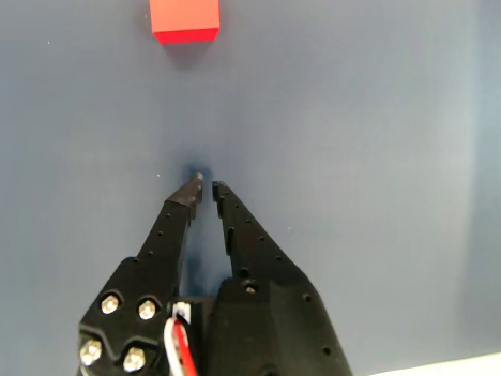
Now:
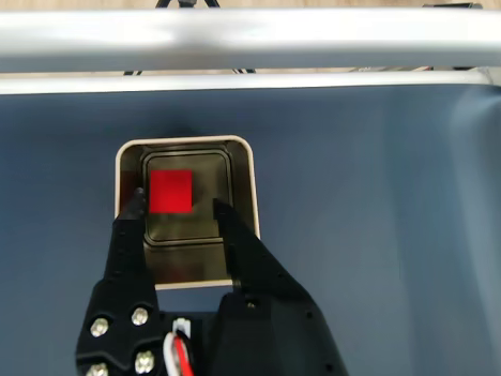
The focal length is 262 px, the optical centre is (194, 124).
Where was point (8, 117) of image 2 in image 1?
out of view
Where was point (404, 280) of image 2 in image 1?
out of view
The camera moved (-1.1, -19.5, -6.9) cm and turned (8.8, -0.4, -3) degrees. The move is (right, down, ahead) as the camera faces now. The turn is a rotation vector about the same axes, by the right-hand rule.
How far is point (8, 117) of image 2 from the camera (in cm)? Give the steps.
In image 1: out of view, so can't triangulate
Depth ~ 24.6 cm
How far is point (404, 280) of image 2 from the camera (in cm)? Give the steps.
In image 1: out of view, so can't triangulate
Depth ~ 23.4 cm
